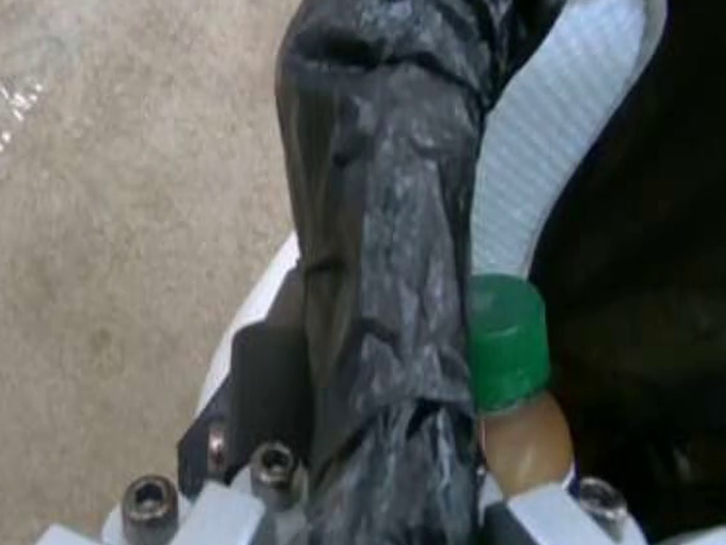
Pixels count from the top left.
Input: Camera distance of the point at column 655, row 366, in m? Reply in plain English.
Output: Looks like 0.231 m.
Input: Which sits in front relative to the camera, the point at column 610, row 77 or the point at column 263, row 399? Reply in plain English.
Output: Pretty sure it's the point at column 263, row 399.
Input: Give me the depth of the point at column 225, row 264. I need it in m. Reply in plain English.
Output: 0.502 m or so.
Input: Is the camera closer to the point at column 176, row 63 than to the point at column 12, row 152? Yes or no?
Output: no
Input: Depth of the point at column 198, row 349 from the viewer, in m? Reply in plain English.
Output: Around 0.463 m.
